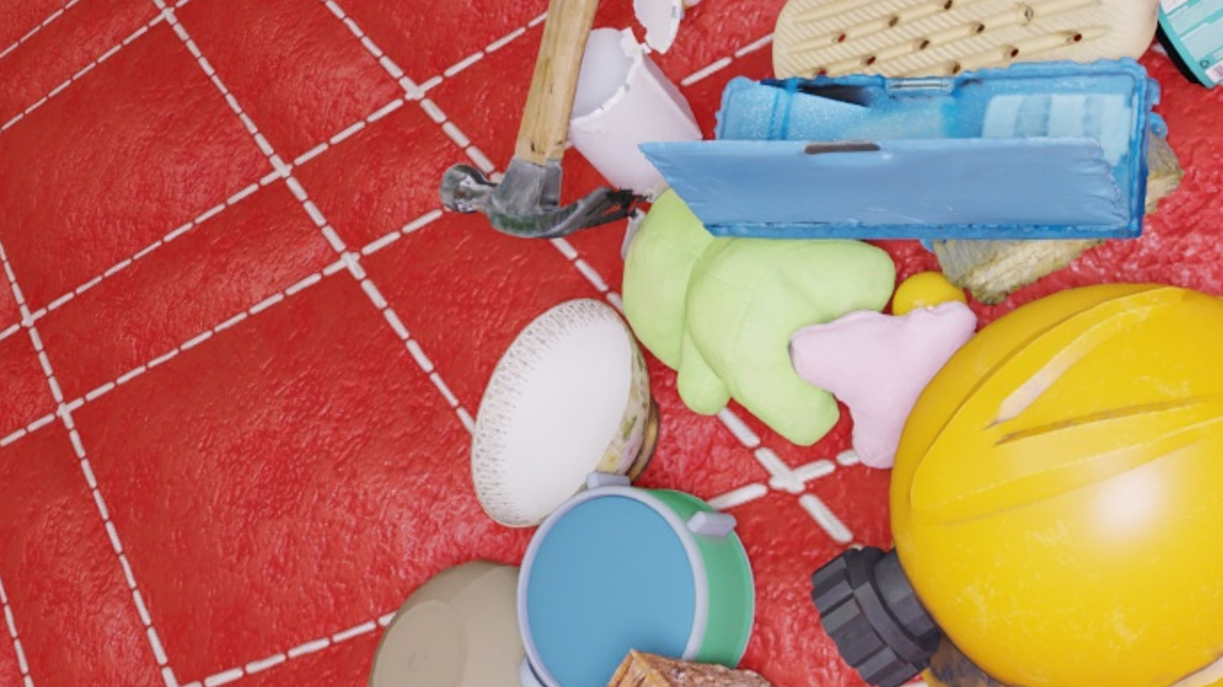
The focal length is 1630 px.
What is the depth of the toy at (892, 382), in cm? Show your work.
Edges: (790, 339), (970, 339)
True size parallel to the image plane ≈ 9.3 cm
Size in the image = 970 - 790 = 180 px
Depth = focal length · true size / size in the image = 1630 · 9.3 / 180 = 84.2 cm
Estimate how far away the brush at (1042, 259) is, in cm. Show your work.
Edges: (948, 281), (1178, 159)
True size parallel to the image plane ≈ 13.6 cm
Size in the image = √((1178 - 948)² + (281 - 159)²) = 260 px
Depth = focal length · true size / size in the image = 1630 · 13.6 / 260 = 85.3 cm
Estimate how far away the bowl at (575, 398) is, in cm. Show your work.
Edges: (556, 305), (555, 511)
True size parallel to the image plane ≈ 12.6 cm
Size in the image = √((556 - 555)² + (511 - 305)²) = 206 px
Depth = focal length · true size / size in the image = 1630 · 12.6 / 206 = 99.7 cm
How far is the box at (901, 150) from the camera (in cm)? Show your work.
Edges: (641, 150), (1145, 150)
True size parallel to the image plane ≈ 24.9 cm
Size in the image = 1145 - 641 = 504 px
Depth = focal length · true size / size in the image = 1630 · 24.9 / 504 = 80.5 cm
